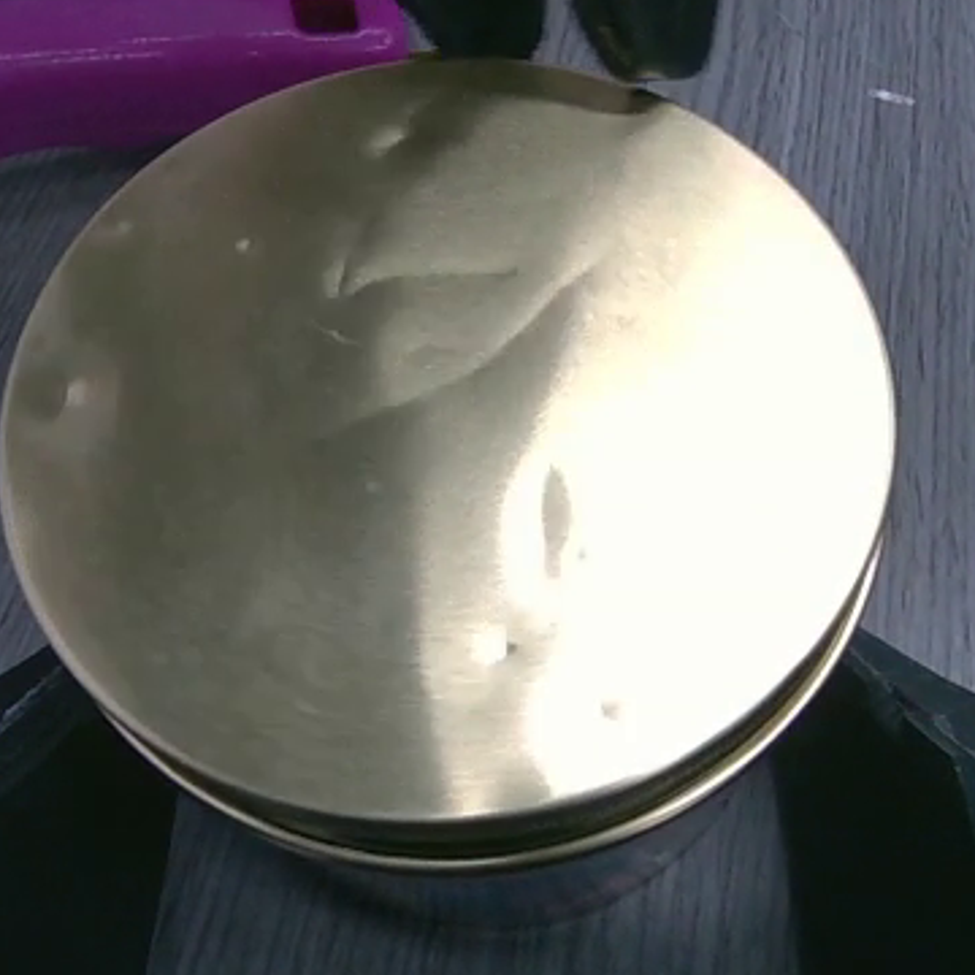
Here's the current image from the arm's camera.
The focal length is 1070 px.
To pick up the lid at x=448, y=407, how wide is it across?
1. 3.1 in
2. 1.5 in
1
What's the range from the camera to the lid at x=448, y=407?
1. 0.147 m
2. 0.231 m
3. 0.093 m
3
